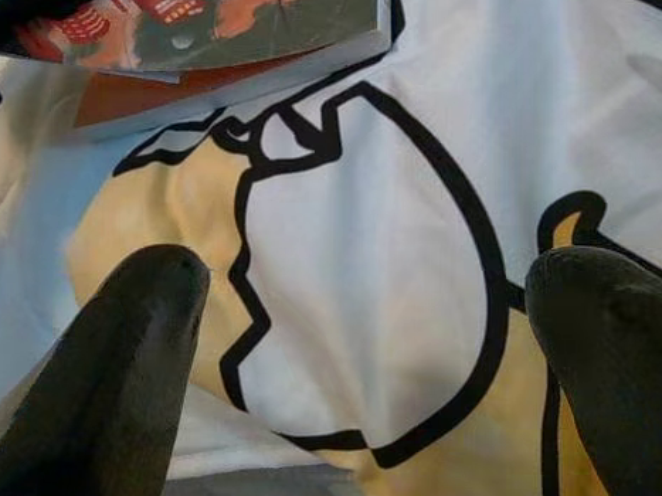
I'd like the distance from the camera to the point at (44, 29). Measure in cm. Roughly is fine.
21 centimeters
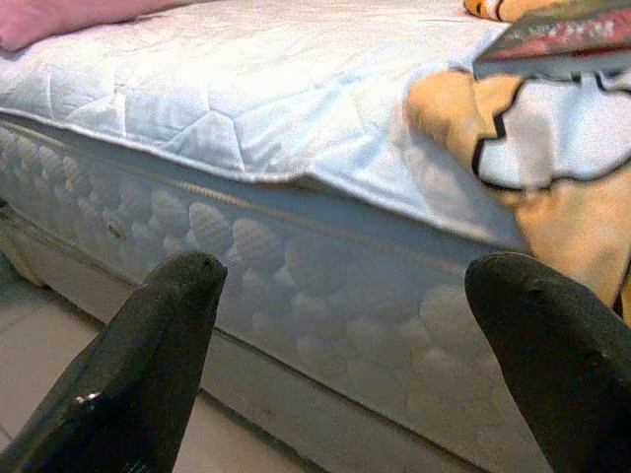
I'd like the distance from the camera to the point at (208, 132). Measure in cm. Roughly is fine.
40 centimeters
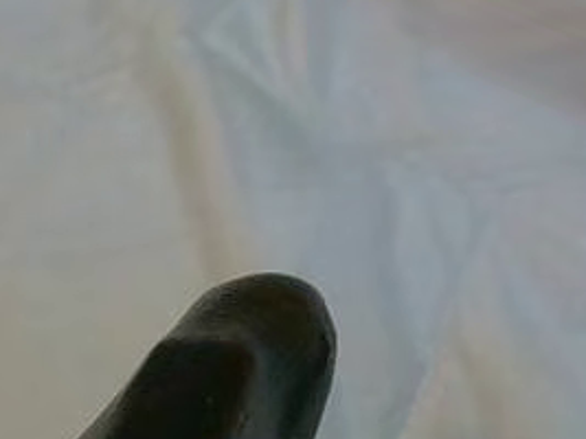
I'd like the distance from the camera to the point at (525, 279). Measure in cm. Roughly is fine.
20 centimeters
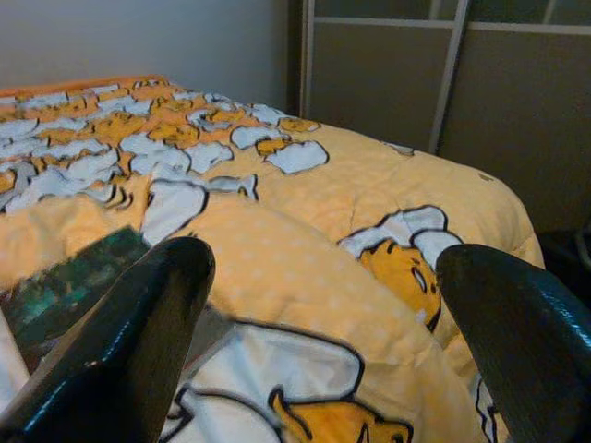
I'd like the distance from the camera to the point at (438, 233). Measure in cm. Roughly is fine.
51 centimeters
